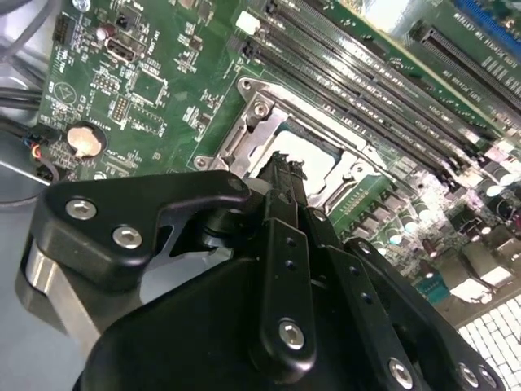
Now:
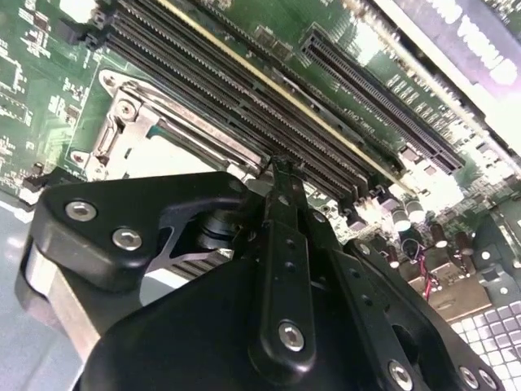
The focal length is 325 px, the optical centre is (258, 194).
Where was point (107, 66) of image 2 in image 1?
[245, 75]
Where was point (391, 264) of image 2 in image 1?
[484, 230]
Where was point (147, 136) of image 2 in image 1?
[275, 133]
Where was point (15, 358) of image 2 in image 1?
hidden
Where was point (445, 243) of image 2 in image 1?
out of view
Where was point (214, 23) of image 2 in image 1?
[345, 29]
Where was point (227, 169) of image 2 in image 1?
[342, 156]
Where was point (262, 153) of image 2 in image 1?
[371, 138]
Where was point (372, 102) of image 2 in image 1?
[477, 79]
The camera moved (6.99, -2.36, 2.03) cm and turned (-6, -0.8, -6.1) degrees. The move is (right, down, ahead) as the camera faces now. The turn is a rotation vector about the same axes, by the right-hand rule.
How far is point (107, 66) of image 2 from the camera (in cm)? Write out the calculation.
Match in image 1: (245, 75)
Lens distortion: small
Without the rotation = (245, 75) rotated by (6, 0.8, 6.1) degrees = (264, 34)
Disparity in x = 264 - 107 = 157 px
Pixels from centre = 264 - 258 = 6 px
Depth = (focal length * move right - pixels from centre * move ahead) / disparity = (325 * 6.99 - 6 * 2.03) / 157 = (2271.75 - 12.18) / 157 = 2259.57 / 157 = 14.4 cm
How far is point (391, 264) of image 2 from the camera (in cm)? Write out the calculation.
Match in image 1: (484, 230)
Lens distortion: small
Without the rotation = (484, 230) rotated by (6, 0.8, 6.1) degrees = (485, 220)
Disparity in x = 485 - 391 = 94 px
Pixels from centre = 485 - 258 = 227 px
Depth = (focal length * move right - pixels from centre * move ahead) / disparity = (325 * 6.99 - 227 * 2.03) / 94 = (2271.75 - 460.81) / 94 = 1810.94 / 94 = 19.3 cm
